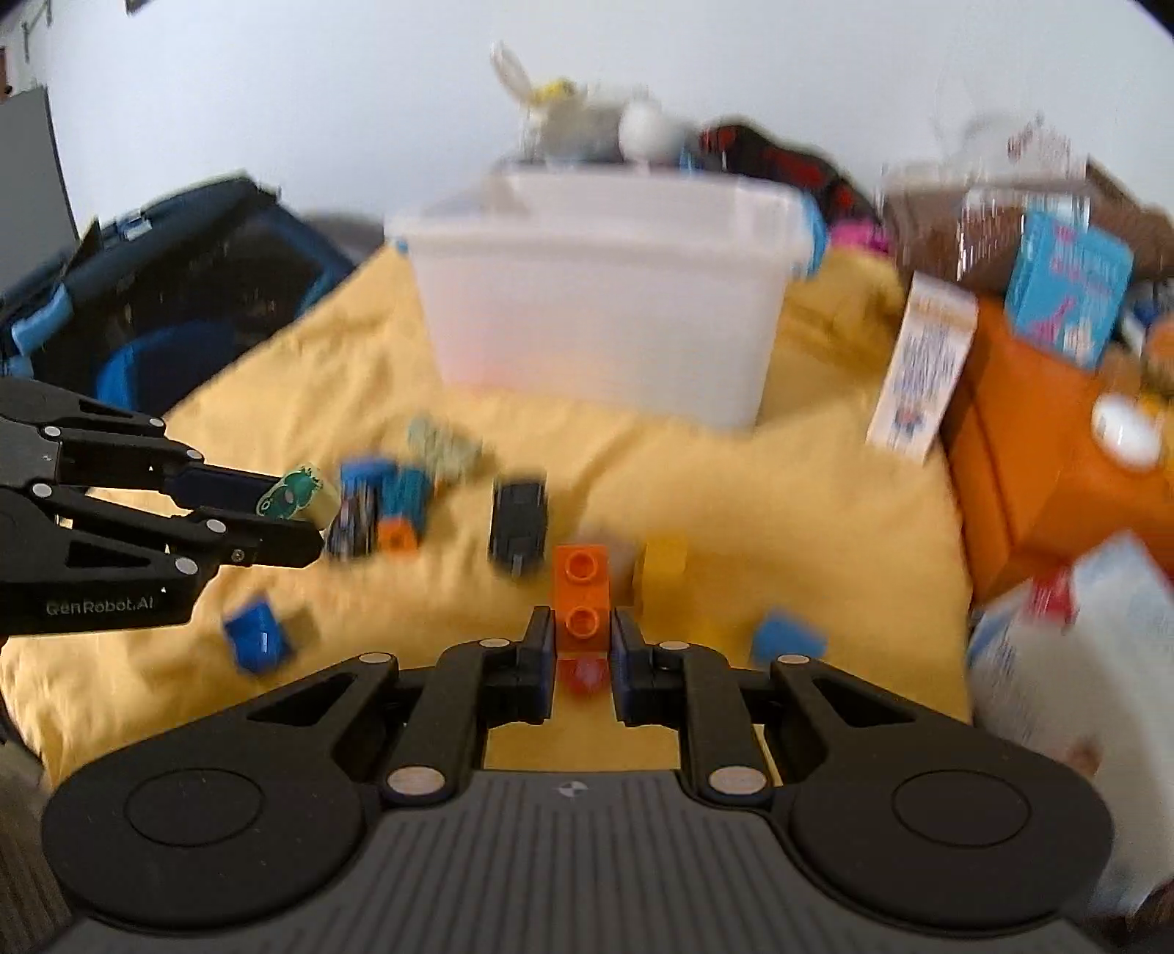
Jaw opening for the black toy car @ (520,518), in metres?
About 0.030 m across.

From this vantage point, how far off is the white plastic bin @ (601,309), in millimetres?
It's roughly 304 mm from the lens.

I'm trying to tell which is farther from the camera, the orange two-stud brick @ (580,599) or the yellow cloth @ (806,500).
My answer is the yellow cloth.

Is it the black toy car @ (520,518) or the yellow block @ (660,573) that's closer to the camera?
The yellow block is closer to the camera.

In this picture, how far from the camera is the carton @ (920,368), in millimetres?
294 mm or so.

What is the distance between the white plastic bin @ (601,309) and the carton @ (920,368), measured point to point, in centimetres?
Somewhere around 20.4 cm.

